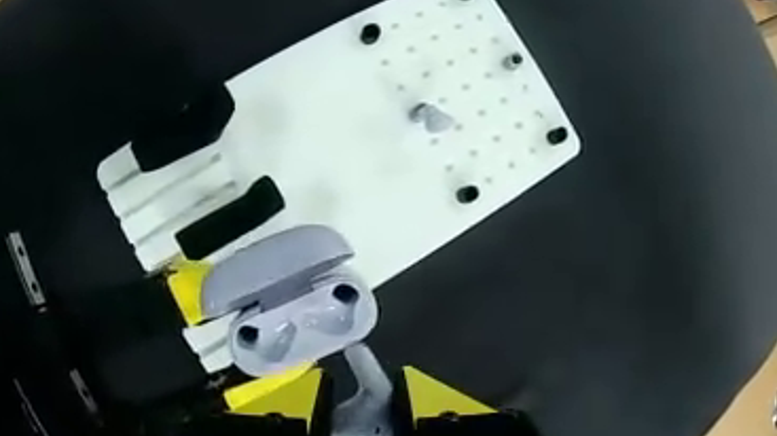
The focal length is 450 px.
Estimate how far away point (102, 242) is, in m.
0.254
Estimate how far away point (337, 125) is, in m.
0.273
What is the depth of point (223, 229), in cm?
24.0
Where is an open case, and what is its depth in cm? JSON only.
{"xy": [295, 318], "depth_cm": 13.7}
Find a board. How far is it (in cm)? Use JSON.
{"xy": [365, 132], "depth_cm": 27.5}
